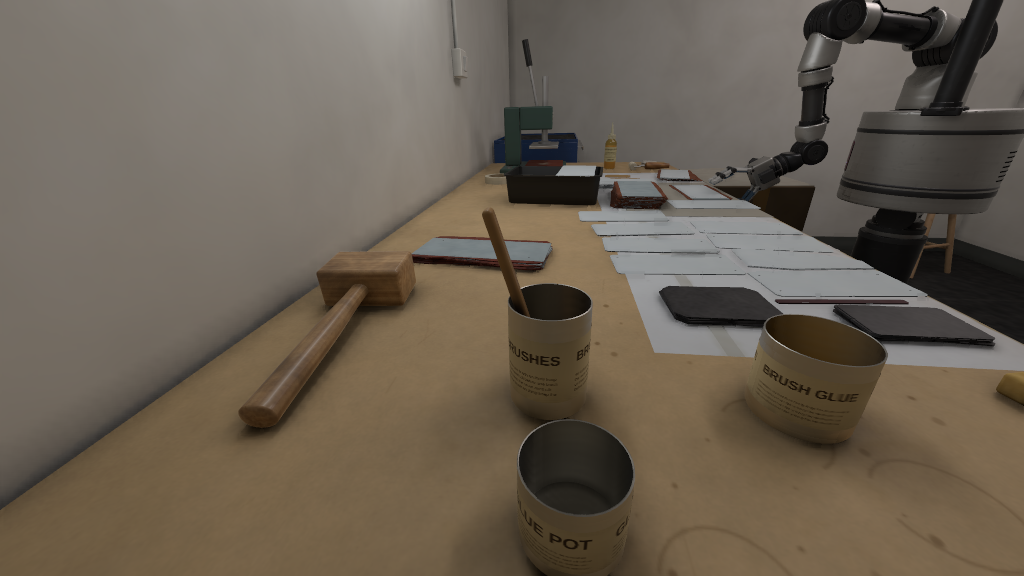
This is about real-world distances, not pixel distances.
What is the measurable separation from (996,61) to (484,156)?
3195mm

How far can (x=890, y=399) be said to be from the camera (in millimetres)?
351

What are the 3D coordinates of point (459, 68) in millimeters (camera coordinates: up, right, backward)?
(771, -184, -1348)

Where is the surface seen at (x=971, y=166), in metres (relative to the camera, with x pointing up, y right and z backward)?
(0.315, 1.191, -0.994)

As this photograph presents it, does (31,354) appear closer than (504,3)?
Yes

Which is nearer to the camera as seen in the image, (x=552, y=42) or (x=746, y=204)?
(x=746, y=204)

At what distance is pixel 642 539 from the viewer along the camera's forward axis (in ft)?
0.794

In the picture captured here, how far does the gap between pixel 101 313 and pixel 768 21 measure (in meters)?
3.302

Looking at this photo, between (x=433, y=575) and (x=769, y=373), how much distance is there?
0.291 metres

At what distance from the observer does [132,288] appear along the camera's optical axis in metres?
0.360

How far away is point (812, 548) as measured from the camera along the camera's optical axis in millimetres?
235

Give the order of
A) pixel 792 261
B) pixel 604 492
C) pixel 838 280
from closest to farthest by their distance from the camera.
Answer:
pixel 604 492
pixel 838 280
pixel 792 261

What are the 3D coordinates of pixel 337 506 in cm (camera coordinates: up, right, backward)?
(-15.2, -12.2, -26.7)

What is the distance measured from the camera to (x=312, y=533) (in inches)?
9.86

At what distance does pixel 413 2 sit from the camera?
3.260 ft

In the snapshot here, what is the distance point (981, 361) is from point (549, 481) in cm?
48.1

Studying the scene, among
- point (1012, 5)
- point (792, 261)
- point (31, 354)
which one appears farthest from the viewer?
point (1012, 5)

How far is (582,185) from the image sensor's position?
3.512 ft

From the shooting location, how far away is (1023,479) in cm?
27.4

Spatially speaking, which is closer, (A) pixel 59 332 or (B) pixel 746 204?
(A) pixel 59 332

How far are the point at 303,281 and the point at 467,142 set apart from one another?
3.825ft

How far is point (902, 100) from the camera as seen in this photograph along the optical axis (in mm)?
1113

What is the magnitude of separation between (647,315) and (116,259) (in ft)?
1.843
